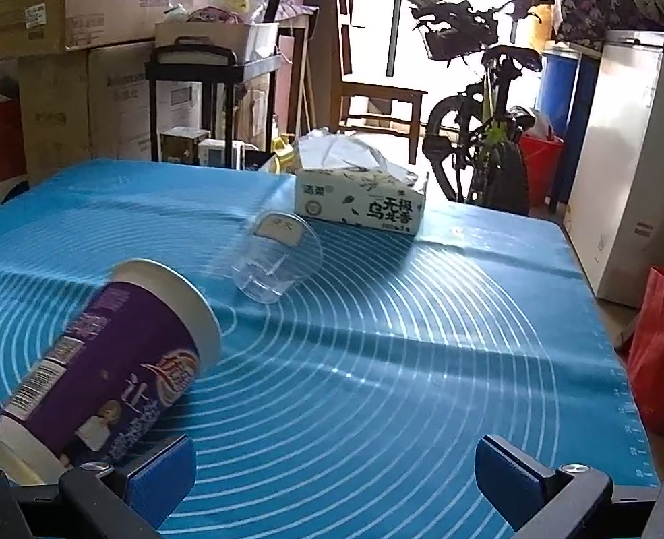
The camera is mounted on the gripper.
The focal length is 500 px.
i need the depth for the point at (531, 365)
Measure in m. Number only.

0.314

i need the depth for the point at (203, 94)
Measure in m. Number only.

1.163

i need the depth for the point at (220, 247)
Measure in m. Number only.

0.434

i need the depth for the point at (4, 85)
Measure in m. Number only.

0.885

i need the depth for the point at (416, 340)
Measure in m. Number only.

0.332

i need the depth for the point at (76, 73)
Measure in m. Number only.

0.791

